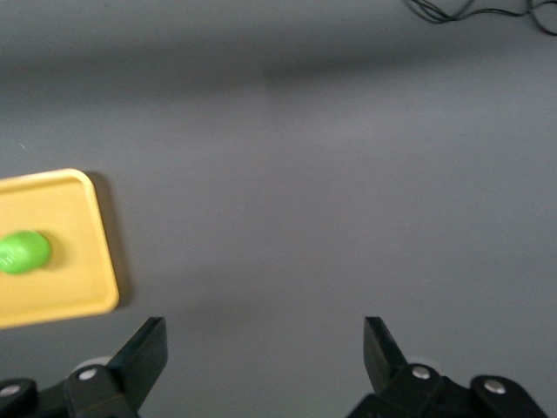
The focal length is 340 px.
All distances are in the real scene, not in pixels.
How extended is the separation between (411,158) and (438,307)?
0.942 ft

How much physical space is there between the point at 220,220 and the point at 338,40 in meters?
0.38

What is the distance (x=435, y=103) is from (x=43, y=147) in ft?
2.32

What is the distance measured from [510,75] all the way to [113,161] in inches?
28.21

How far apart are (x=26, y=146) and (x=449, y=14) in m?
0.78

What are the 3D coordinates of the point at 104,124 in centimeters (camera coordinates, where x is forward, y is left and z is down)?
(60.2, 31.7, -15.5)

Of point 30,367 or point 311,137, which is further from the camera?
point 30,367

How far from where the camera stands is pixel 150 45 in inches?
22.94

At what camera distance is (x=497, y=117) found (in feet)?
1.92

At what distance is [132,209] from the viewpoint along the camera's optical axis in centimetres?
62.2

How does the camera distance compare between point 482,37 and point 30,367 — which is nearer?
point 482,37

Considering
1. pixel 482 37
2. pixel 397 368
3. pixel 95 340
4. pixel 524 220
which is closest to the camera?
pixel 397 368

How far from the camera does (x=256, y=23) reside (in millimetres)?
574

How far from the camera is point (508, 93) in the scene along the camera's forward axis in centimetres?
57.9

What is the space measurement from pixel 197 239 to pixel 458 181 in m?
0.48

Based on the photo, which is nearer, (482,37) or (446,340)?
(482,37)

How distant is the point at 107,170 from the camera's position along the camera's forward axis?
0.61m

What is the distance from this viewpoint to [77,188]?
61.6cm

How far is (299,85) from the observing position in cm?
58.6

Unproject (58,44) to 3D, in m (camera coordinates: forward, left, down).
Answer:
(0.586, 0.390, -0.291)

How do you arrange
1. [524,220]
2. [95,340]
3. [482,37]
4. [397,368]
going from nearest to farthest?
1. [397,368]
2. [482,37]
3. [524,220]
4. [95,340]

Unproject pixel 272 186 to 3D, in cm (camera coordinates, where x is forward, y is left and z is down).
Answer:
(61.0, 1.4, -4.2)

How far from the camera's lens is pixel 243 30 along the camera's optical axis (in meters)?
0.58
